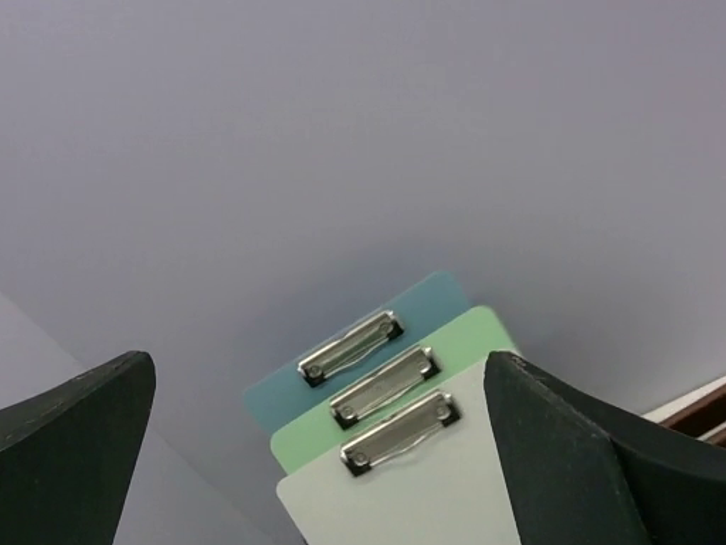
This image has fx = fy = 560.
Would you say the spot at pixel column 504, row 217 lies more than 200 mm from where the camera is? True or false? True
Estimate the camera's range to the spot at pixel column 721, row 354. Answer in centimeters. Somewhere near 63.5 cm.
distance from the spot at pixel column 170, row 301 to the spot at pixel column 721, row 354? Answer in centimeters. Approximately 60.1 cm.
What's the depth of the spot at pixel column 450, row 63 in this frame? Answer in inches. About 17.7 in from the camera.
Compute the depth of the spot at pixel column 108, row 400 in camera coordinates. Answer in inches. Close to 4.7 in.
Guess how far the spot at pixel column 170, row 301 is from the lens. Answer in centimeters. The camera is 50.5 cm from the spot at pixel column 170, row 301.
